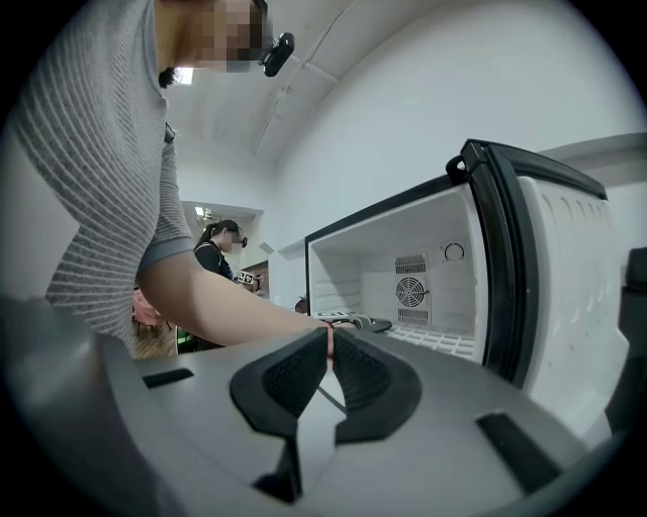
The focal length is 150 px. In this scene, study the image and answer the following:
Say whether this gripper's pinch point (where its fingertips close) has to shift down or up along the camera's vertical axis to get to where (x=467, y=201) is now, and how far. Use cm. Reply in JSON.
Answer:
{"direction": "up", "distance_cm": 11.7}

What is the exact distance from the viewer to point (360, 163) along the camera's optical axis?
95.6 centimetres

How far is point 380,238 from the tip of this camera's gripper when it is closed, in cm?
29.7

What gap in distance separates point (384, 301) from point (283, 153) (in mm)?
2630

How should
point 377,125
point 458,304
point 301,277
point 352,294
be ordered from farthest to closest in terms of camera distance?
point 301,277 → point 377,125 → point 352,294 → point 458,304

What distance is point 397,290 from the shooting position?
0.419 metres

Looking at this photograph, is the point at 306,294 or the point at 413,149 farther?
the point at 413,149

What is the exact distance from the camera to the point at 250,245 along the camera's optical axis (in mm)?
3675

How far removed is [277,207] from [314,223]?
3.639 ft

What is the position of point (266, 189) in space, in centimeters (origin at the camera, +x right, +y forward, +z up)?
(-97.3, 221.0, 103.5)

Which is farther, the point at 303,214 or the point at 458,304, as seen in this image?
the point at 303,214

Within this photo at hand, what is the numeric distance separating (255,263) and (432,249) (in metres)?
3.492

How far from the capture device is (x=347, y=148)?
1056 millimetres

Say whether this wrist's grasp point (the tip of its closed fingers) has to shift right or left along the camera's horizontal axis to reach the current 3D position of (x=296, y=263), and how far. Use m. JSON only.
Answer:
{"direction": "left", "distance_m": 0.398}

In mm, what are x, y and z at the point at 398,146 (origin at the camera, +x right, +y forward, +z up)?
(402, 726, 619)

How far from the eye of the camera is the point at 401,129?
69.7 cm

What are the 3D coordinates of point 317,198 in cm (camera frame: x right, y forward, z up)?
(-9.5, 135.3, 51.9)

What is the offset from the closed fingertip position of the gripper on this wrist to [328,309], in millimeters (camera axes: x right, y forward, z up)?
(6, 332, -108)

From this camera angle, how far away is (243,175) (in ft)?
6.588

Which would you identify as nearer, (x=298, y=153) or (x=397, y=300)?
(x=397, y=300)

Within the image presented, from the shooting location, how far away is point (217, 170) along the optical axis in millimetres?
1784

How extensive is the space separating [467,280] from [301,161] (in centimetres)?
191.7

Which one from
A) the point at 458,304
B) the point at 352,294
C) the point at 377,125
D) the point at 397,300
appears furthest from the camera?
the point at 377,125

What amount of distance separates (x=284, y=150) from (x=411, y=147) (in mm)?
2174

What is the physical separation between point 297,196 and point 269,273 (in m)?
1.249

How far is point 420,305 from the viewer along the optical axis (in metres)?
0.363

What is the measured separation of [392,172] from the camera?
773 millimetres
